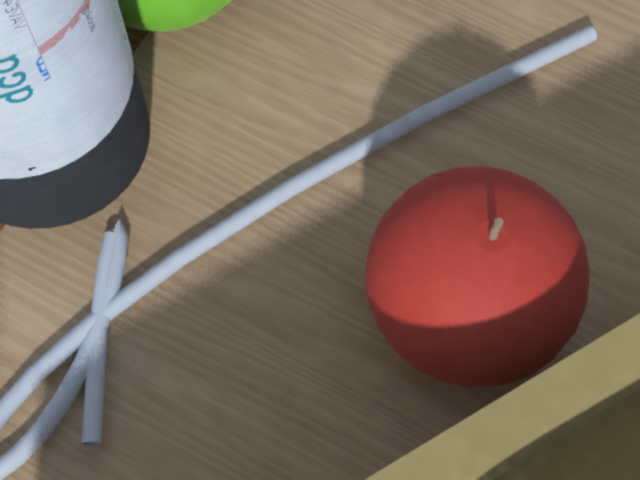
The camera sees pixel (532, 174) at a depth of 0.371 m.
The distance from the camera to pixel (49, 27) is 0.268 m.
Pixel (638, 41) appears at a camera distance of 0.394 m.
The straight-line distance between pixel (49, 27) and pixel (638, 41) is 0.233 m.
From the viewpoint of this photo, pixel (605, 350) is 0.267 m away.
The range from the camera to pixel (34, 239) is 0.358 m.
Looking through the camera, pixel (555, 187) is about 0.369 m away.
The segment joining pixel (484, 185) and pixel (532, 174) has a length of 0.075 m.
